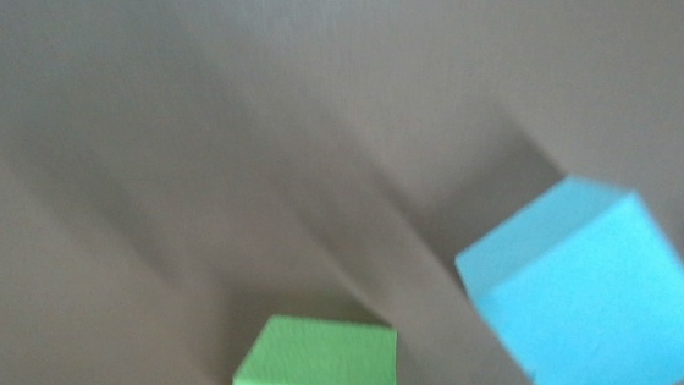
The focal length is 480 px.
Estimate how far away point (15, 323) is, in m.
0.246
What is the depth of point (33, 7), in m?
0.209
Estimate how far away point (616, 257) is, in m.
0.147
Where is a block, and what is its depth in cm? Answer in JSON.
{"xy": [578, 282], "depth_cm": 15.0}
